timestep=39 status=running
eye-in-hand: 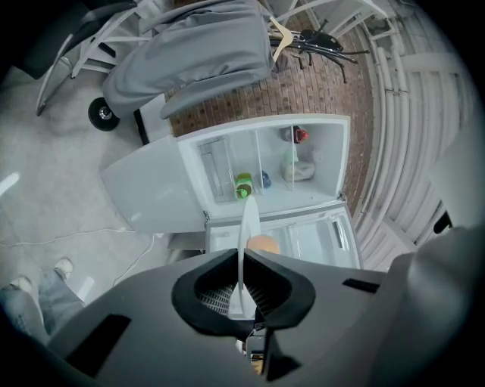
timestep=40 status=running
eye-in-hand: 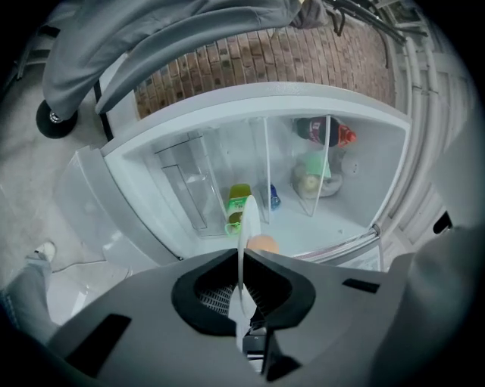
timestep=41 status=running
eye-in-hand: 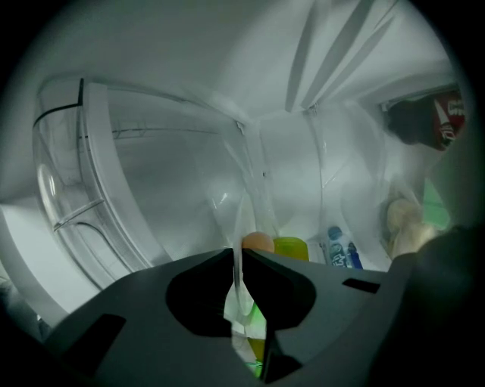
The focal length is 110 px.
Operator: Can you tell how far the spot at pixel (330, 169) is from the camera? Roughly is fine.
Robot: 238 mm
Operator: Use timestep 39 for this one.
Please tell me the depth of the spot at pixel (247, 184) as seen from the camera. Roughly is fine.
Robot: 697 mm
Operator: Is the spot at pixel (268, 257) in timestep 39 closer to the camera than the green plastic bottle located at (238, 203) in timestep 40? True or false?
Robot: true
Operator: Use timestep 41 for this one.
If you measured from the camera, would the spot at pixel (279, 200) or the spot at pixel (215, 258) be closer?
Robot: the spot at pixel (215, 258)
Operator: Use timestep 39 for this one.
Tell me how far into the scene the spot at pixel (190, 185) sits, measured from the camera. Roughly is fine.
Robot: 525 mm
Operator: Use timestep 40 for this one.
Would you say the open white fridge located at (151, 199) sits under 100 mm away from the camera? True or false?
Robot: false
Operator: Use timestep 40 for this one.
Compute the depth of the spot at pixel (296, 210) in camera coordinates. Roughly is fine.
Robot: 517 mm
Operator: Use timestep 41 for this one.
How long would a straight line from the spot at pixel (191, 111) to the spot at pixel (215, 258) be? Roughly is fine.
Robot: 153 mm
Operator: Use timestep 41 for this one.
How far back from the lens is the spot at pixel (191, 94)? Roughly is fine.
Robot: 84 mm
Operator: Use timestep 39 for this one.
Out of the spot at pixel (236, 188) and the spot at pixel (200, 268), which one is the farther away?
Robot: the spot at pixel (236, 188)
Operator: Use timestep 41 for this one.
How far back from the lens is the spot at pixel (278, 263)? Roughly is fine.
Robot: 70 mm
